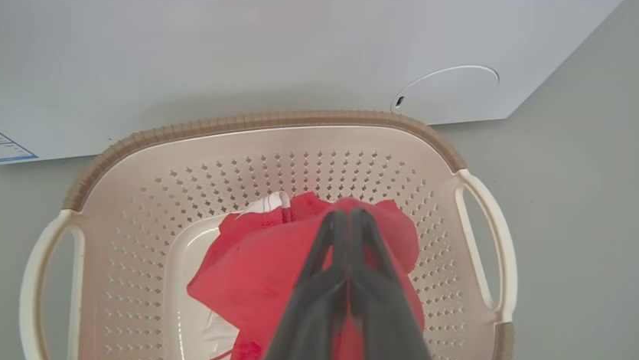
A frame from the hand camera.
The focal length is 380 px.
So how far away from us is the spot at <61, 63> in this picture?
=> 28.9 cm
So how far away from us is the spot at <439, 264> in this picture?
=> 32.5 cm
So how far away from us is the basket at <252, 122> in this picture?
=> 30.3 cm
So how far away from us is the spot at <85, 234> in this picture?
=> 28.0 cm
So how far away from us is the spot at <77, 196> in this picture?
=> 27.4 cm
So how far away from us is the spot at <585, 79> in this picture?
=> 52.6 cm
